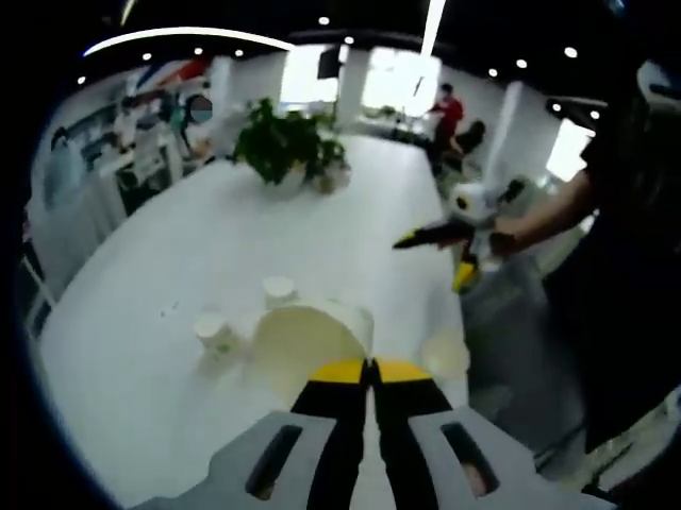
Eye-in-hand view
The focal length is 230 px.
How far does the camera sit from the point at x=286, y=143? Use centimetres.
About 56.1 cm.

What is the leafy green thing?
A plant

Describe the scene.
A gripper with black and yellow fingertips points at some pale objects on a long white table in a bright indoor room. Green leafy plants stand further along the table, and a person in dark clothing on the right holds a similar gripper. More people and bright windows are visible in the background.

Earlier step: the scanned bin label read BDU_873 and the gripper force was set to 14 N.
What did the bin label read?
The bin label read BDU_873.

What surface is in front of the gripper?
A long white table

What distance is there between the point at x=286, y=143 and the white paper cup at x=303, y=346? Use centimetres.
About 62.1 cm.

